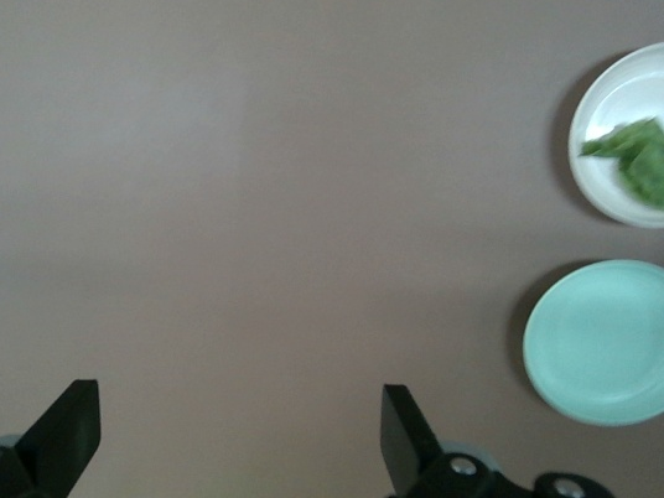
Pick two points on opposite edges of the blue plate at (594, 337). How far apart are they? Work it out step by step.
Actual span ~ 19.3 cm
Edges: (593, 264), (593, 423)
Apparent span = 423 - 264 = 159 px
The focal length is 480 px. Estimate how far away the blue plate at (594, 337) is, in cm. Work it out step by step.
Depth = focal length * actual span / apparent span = 480 * 19.3 / 159 = 58.3 cm
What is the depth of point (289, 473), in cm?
64.8
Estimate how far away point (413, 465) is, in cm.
11.5
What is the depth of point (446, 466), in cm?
10.5
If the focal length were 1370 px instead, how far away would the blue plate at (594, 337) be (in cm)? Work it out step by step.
Depth = focal length * actual span / apparent span = 1370 * 19.3 / 159 = 166.3 cm
